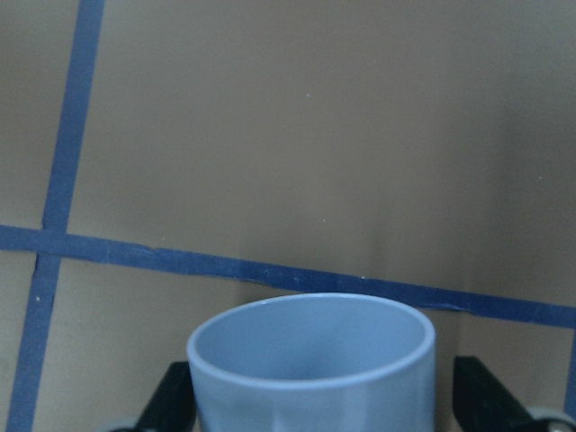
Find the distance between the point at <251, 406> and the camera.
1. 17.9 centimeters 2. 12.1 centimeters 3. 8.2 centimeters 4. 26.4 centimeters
2
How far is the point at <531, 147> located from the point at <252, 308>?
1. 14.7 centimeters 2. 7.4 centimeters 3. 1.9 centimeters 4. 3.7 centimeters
1
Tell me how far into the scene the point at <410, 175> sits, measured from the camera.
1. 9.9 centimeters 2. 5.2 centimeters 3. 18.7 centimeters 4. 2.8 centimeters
3
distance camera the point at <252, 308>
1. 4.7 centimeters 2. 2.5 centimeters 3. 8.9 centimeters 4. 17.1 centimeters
4
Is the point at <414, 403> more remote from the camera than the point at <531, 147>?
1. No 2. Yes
1
